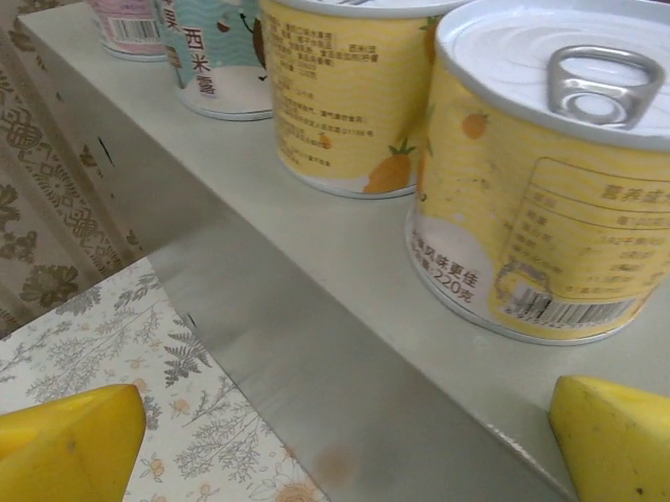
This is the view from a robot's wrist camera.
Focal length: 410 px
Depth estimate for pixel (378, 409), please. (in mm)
141
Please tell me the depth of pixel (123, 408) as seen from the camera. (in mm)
87
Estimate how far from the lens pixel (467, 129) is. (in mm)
88
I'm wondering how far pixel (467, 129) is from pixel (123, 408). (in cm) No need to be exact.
10
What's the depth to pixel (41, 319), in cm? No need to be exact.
52
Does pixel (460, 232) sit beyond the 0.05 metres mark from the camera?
Yes
